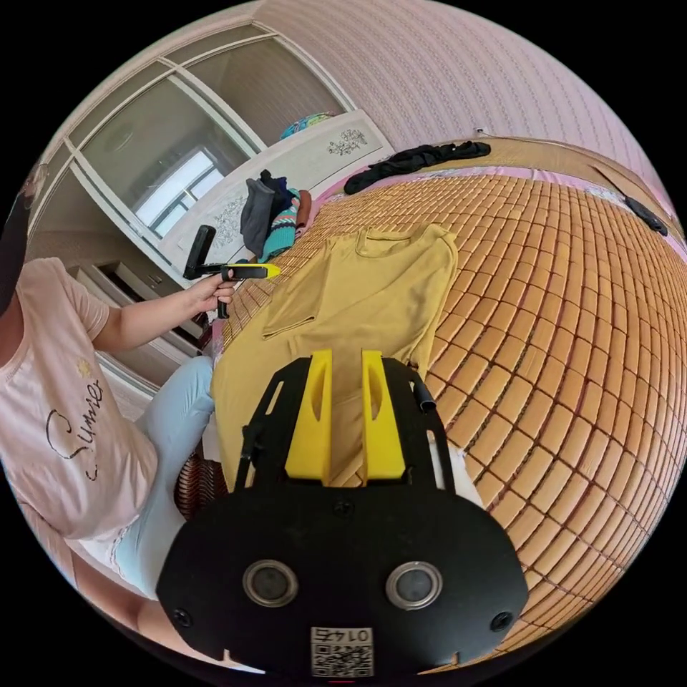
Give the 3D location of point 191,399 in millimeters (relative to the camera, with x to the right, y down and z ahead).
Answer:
(-440, 138, 470)

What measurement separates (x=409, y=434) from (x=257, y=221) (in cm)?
90.1

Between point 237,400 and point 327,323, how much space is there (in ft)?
0.714

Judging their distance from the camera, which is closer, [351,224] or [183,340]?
[351,224]

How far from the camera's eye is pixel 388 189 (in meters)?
0.573

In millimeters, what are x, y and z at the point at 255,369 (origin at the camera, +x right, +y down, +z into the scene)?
(-164, 34, 351)

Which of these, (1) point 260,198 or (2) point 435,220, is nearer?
(2) point 435,220

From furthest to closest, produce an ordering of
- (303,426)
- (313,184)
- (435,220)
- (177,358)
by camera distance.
1. (177,358)
2. (313,184)
3. (435,220)
4. (303,426)

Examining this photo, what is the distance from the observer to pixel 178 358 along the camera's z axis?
2011mm

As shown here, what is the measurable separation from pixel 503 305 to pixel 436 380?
0.380 ft

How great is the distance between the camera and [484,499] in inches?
4.07

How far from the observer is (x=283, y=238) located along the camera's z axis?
0.713 meters

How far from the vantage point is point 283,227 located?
0.696 m

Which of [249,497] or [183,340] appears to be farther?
[183,340]

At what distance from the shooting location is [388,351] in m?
0.225

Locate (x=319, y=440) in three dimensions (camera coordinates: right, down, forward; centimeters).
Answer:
(-0.9, 3.2, 6.8)

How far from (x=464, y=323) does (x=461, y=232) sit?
0.651ft

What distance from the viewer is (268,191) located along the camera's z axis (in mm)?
559

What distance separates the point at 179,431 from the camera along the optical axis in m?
0.402

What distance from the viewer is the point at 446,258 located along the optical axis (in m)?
0.252

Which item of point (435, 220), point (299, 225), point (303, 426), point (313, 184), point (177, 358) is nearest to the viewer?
point (303, 426)

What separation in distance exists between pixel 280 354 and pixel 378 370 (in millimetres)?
265
